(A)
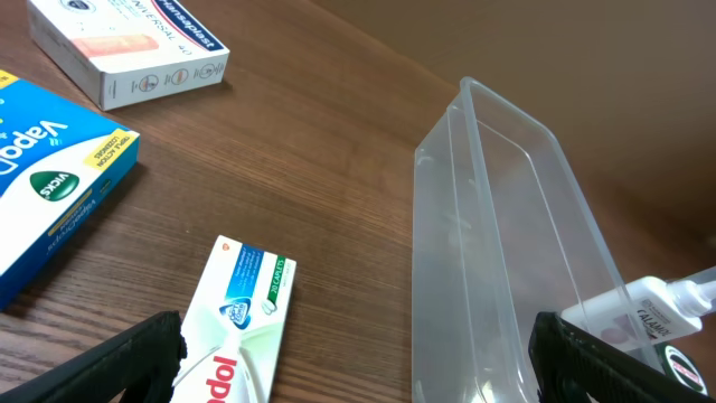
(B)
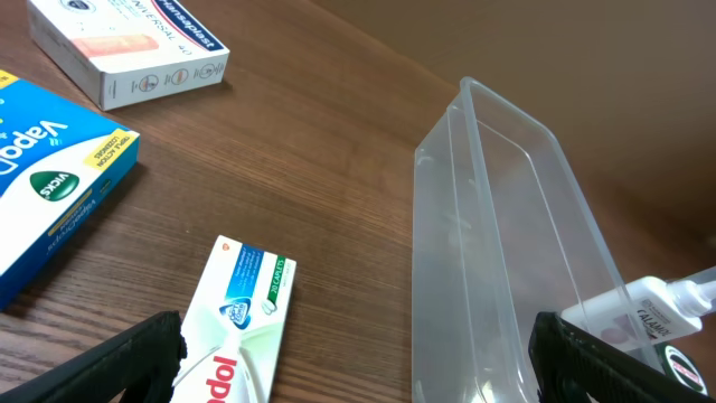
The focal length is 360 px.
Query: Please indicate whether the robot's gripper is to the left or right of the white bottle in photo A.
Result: left
